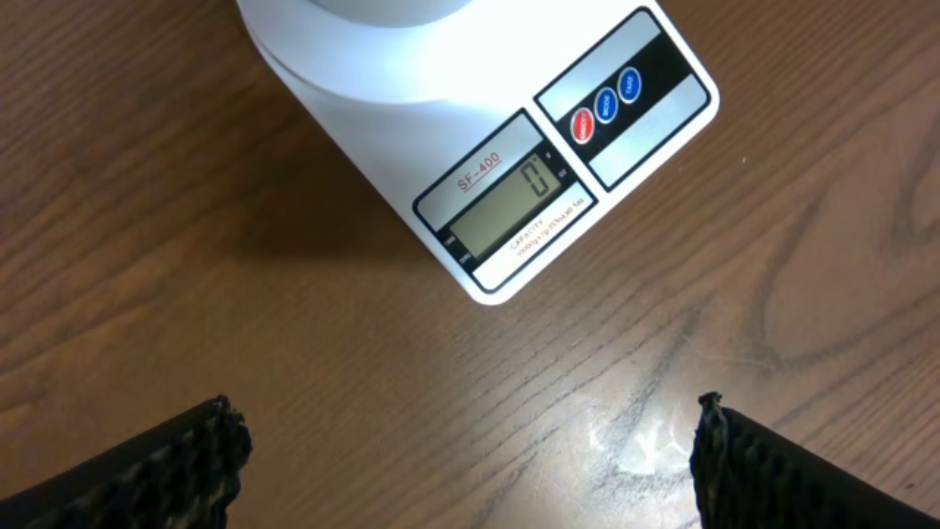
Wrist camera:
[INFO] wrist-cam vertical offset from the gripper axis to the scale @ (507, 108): up 4.1 cm
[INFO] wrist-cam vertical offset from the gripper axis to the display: up 0.8 cm
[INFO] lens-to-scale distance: 21.3 cm
